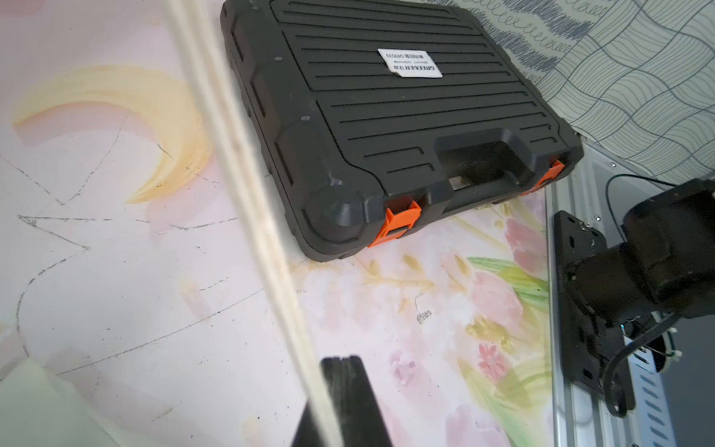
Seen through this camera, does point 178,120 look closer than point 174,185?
No

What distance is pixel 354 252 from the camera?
0.931 feet

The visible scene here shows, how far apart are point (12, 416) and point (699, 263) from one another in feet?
1.517

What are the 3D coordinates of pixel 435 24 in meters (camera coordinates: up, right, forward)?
(0.246, 0.102, 0.412)

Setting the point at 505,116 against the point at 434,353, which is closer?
the point at 434,353

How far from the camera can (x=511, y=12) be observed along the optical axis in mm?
475

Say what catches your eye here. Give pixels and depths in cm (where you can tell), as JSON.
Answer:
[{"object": "white cord", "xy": [214, 110]}, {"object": "black ribbed hard case", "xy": [385, 110], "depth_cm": 29.1}]

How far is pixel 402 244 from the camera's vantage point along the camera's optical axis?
329 mm

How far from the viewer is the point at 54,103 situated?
0.256 m

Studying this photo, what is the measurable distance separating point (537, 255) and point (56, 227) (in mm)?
458

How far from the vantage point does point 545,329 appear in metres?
0.350

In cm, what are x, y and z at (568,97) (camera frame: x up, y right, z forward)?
(19.8, 34.9, 54.1)

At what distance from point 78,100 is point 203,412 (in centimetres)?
26.4

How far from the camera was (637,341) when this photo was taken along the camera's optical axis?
0.308m

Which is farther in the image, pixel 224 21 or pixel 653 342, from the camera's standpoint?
pixel 653 342

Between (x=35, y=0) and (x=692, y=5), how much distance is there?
2.494ft

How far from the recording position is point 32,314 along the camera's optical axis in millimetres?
197

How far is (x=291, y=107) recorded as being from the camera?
0.829 ft
